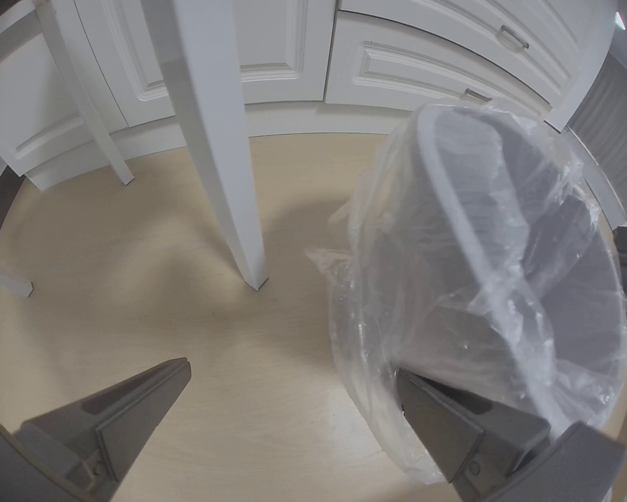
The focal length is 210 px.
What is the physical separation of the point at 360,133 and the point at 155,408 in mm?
588

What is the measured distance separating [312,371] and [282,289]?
0.116 m

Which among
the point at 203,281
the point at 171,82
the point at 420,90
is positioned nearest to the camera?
the point at 171,82

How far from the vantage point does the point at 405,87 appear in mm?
379

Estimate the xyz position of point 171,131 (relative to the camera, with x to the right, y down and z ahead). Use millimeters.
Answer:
(-290, -258, 352)

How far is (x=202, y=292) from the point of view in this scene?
270 mm

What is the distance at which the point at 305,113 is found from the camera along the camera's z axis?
16.27 inches

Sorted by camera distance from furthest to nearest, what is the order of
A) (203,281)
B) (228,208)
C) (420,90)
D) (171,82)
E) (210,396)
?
(420,90) > (203,281) > (210,396) > (228,208) > (171,82)

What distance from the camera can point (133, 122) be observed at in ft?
0.958

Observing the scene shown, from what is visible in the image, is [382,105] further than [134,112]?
Yes

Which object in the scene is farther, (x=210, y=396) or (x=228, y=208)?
(x=210, y=396)

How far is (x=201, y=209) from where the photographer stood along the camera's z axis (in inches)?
13.05

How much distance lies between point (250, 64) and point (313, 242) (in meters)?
0.329

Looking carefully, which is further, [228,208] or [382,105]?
[382,105]

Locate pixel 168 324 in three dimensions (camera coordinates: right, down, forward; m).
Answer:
(-0.196, 0.101, 0.240)

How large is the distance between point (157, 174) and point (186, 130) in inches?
15.53

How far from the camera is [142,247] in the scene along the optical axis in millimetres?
283

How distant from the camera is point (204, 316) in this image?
256 millimetres

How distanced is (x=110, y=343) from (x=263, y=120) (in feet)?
1.630

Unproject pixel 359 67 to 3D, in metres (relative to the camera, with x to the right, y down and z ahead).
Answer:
(0.097, -0.346, 0.330)

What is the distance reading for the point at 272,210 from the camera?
13.74 inches

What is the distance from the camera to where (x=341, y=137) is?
0.472 metres

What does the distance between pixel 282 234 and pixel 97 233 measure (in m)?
0.357
